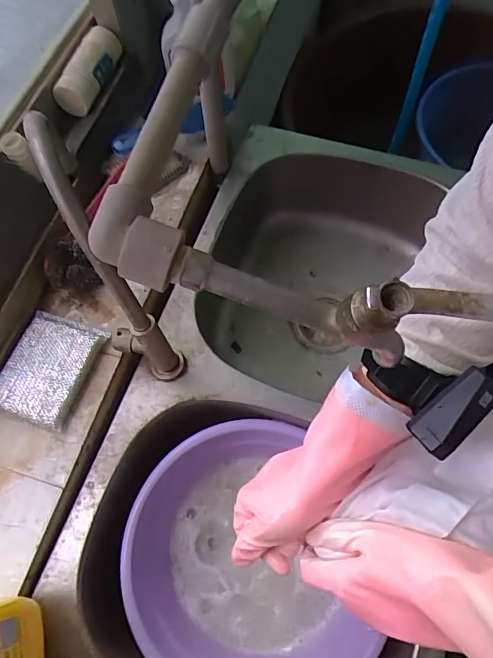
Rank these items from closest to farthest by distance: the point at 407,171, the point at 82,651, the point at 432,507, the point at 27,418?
the point at 432,507 < the point at 82,651 < the point at 27,418 < the point at 407,171

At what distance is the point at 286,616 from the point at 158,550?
0.570 ft

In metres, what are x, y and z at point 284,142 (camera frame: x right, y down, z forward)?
(0.058, -0.283, 0.684)

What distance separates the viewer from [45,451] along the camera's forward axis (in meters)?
0.493

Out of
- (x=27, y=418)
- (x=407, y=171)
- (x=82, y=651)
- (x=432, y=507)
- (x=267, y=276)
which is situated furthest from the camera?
(x=267, y=276)

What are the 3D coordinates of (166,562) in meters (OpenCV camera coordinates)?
(-0.100, 0.292, 0.564)

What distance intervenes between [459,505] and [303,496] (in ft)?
0.400

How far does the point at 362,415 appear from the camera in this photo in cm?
35.0

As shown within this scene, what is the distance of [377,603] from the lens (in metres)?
0.340

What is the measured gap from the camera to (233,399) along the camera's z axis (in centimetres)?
52.5

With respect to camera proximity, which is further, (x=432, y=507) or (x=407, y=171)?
(x=407, y=171)

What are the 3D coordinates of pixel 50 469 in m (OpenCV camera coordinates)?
(-0.212, 0.152, 0.486)

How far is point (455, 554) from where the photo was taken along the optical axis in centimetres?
33.5

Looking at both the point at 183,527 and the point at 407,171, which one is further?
the point at 407,171

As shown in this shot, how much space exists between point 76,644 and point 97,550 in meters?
0.082

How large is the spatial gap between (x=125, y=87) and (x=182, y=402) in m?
0.441

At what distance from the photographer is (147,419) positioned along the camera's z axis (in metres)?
0.517

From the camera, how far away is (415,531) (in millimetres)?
351

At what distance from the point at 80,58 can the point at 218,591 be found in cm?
68.7

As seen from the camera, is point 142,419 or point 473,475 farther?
point 142,419

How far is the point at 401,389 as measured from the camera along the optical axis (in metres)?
0.365

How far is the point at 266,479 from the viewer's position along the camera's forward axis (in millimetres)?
411

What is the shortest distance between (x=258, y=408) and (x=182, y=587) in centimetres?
24.5
